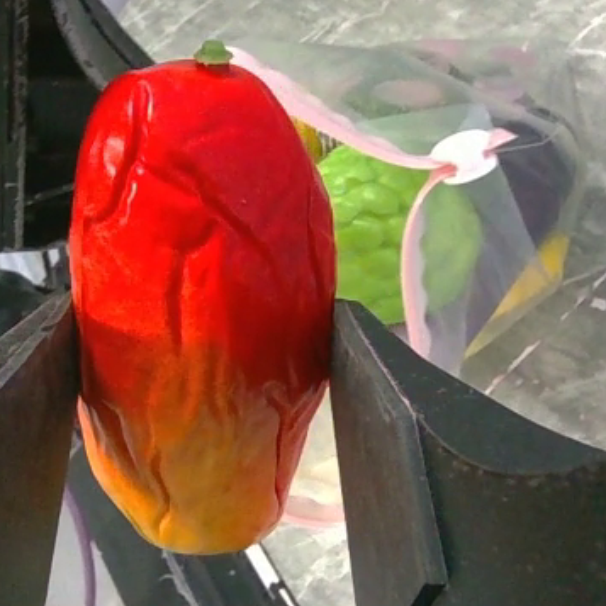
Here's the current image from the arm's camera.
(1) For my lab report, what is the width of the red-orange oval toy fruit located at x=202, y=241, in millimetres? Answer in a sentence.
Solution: The width across the red-orange oval toy fruit located at x=202, y=241 works out to 47 millimetres.
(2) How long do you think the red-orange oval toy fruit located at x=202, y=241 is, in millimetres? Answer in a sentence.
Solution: Physically, the red-orange oval toy fruit located at x=202, y=241 is about 91 millimetres in length.
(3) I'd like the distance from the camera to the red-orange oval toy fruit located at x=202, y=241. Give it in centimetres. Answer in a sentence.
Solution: The red-orange oval toy fruit located at x=202, y=241 has a depth from the camera of 12 centimetres.
